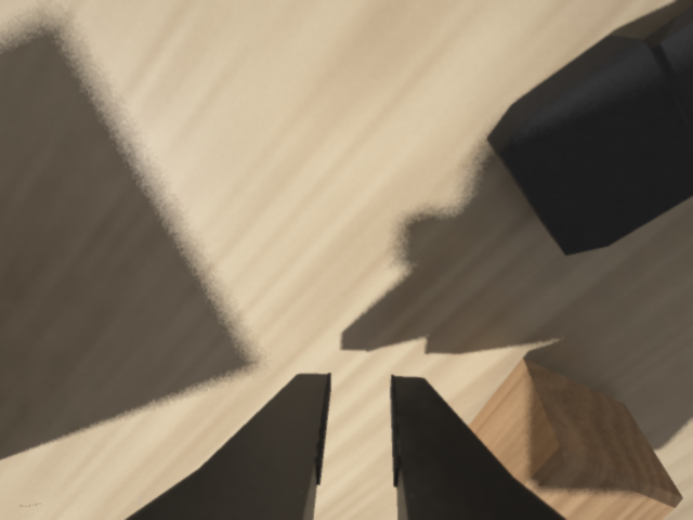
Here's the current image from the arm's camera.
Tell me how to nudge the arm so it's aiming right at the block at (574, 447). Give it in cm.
Right: 3.5 cm / down: 0.1 cm.
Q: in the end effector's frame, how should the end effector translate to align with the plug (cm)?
Right: 4.1 cm / up: 5.0 cm.
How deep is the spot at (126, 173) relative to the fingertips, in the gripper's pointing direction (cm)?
About 0.8 cm.
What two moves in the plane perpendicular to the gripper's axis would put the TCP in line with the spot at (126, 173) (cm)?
Left: 4.0 cm / up: 3.8 cm.
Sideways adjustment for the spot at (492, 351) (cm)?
Right: 2.7 cm.
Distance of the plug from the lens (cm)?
About 6.9 cm.
